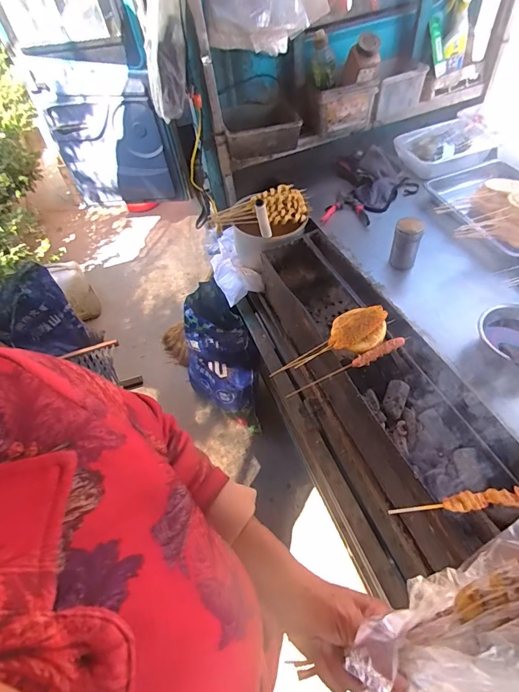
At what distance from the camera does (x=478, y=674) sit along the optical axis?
0.260 m

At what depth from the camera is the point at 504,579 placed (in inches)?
11.11

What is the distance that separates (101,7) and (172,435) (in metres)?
1.667

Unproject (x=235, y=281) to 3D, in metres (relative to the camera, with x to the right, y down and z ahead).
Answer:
(-0.079, -0.208, 1.264)

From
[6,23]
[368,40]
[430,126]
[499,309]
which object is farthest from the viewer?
[6,23]

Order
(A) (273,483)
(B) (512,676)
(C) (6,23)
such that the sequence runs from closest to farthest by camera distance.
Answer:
(B) (512,676) < (A) (273,483) < (C) (6,23)

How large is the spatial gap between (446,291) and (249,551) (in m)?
0.926

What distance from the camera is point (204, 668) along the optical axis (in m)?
0.238

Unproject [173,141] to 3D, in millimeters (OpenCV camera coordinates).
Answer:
(-398, -948, 1810)

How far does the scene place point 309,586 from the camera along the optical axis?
340 millimetres

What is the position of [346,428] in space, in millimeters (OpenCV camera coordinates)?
(215, 204, 963)

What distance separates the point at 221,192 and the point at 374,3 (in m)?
0.758

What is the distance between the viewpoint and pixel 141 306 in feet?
6.682

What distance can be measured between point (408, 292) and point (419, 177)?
1.361ft

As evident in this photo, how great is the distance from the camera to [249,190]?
1261 millimetres

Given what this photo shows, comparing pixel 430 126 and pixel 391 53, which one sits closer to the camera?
pixel 391 53

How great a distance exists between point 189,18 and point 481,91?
0.966 metres

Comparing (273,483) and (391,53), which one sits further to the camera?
(273,483)

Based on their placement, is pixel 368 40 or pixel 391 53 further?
pixel 391 53

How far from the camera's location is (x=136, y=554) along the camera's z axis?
0.737 ft

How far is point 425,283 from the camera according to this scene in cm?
108.9

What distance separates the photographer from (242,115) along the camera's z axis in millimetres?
1220

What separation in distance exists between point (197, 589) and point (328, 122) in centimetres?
122.9
